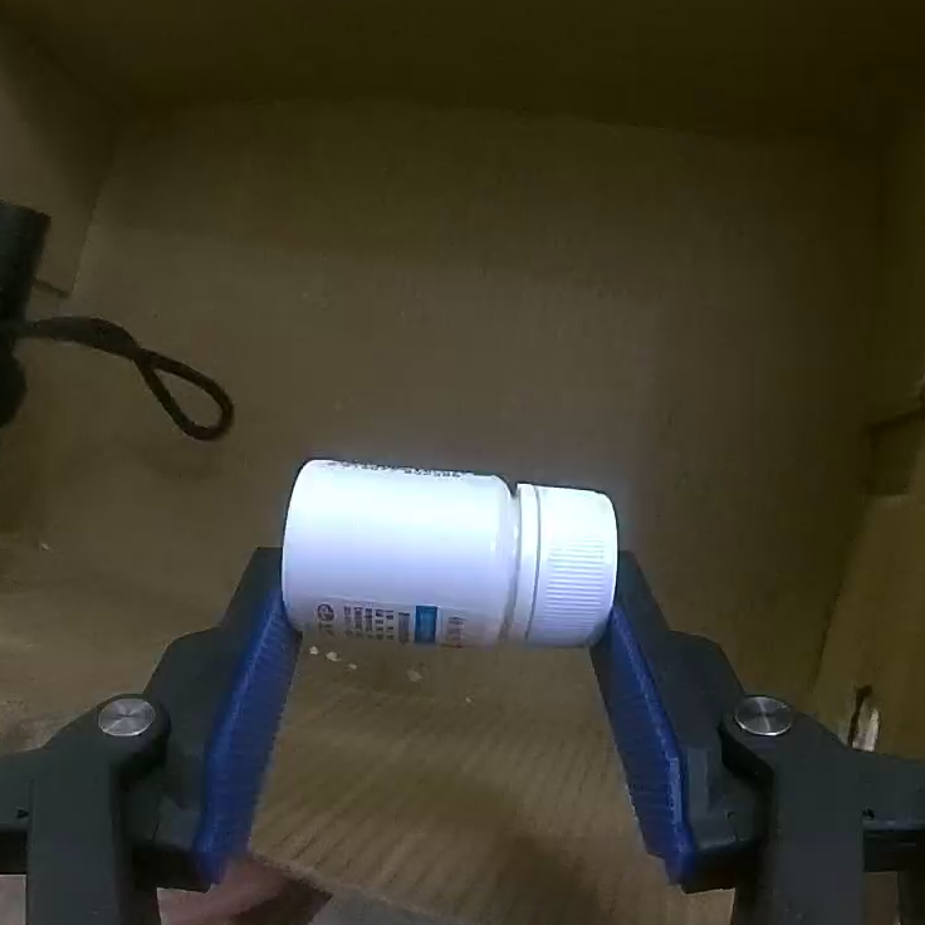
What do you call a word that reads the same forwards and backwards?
A palindrome
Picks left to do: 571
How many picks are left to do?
571 picks
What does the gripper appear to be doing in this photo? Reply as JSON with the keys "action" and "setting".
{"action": "holding an object between its two jaws", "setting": "inside a cardboard box"}
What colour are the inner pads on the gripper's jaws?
Dark blue
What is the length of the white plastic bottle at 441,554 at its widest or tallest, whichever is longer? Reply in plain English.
Somewhere around 4.5 centimeters.
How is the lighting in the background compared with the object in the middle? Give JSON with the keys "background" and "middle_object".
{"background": "dim", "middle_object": "brightly lit"}
